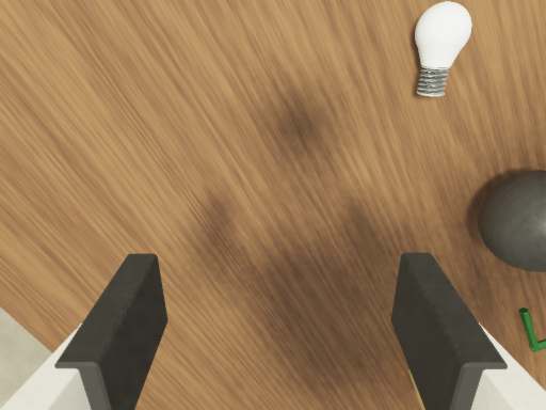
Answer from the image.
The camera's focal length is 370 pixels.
How far is the bulb @ <439, 44> from me, looking through this camera, in centimetres? Just the number.
Answer:
17.3
How far away from the viewer does the ball @ <516, 220> sit, in centimetres? Just the number.
Answer:
19.2
please estimate depth for the hex key @ <531, 331>
(in centimetres) Just the number.
Answer:
28.1
At what distance from the camera does the spot at <47, 36> appear, in centimetres? Just the number.
Answer:
19.5
The spot at <186, 320> or the spot at <46, 62>: which one is nearer the camera?
Answer:
spot at <46, 62>
What distance separates the spot at <352, 289> from the camera, in centimetres? Just the number.
Answer:
27.1
Which of these is closer to the viewer: the spot at <66, 283> or the spot at <299, 397>?
Answer:
spot at <66, 283>
